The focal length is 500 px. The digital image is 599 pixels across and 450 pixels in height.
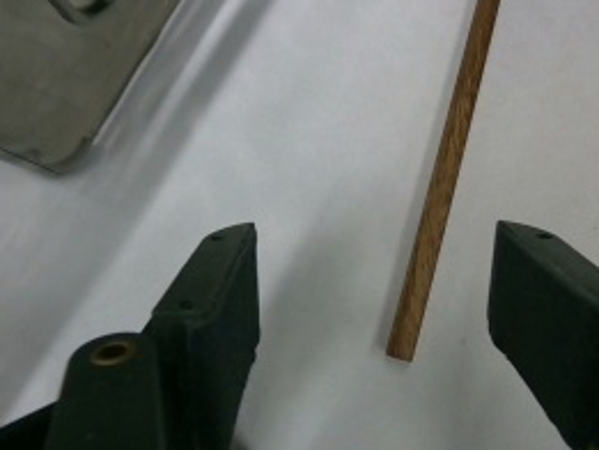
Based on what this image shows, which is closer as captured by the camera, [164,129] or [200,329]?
[200,329]

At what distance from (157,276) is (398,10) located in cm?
10.5

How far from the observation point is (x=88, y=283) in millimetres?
140

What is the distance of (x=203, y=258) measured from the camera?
0.088 m

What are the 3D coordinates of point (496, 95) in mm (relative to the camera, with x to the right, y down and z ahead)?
(59, -39, 145)

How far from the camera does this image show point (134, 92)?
0.145 meters

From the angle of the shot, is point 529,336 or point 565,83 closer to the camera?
point 529,336

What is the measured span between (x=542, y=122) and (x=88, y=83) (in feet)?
0.413

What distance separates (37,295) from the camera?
0.140 metres

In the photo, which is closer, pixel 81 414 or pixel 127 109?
pixel 81 414

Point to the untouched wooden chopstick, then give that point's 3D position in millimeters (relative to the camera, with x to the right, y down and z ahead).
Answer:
[446, 175], at (43, -14, 141)

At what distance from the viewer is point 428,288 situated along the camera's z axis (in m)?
0.138

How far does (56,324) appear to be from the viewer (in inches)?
5.47

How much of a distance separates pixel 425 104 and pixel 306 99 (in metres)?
0.035

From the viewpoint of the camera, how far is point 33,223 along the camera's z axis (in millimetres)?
142

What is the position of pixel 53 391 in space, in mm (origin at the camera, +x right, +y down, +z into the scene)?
(-65, 44, 137)

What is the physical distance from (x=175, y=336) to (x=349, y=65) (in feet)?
0.343

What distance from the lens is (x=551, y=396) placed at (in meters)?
0.078
